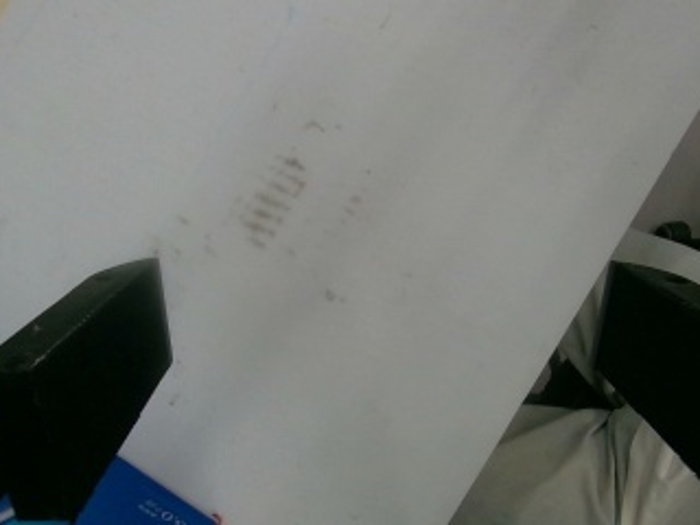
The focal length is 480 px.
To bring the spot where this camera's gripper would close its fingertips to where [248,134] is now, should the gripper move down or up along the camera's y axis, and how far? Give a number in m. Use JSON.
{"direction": "up", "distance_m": 0.104}

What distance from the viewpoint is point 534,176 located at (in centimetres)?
35.7

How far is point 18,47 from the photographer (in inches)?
14.21

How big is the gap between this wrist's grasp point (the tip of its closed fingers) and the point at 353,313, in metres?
0.241

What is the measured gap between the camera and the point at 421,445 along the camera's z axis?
34.7 cm

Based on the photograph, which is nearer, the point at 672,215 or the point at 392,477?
the point at 392,477

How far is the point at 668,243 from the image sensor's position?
494 mm

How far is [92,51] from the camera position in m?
0.361

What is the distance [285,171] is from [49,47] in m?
0.214

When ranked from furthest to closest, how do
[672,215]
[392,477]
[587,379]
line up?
[672,215]
[587,379]
[392,477]

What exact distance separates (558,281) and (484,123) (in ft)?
0.424

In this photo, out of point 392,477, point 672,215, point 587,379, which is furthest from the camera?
point 672,215

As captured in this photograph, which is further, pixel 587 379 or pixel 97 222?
pixel 587 379

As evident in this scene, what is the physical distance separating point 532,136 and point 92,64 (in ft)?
1.126

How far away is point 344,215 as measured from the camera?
13.97 inches

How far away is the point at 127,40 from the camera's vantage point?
0.361 meters

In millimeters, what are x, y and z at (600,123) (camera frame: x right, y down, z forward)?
(187, -104, 359)

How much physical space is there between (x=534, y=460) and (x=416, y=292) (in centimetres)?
25.3

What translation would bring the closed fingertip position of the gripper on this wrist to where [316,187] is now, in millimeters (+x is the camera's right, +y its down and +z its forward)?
(-32, -63, 243)

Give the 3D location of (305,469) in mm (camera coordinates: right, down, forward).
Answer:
(-33, 152, 345)

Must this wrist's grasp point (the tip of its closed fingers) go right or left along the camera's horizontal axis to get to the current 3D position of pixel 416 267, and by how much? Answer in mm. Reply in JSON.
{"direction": "right", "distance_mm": 43}

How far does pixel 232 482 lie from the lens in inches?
13.57

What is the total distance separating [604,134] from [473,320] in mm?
170

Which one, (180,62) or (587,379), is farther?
(587,379)

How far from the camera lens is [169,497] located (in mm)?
337

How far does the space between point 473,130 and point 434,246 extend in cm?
9.2

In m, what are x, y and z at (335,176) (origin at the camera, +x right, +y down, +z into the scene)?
(-0.011, -0.065, 0.356)
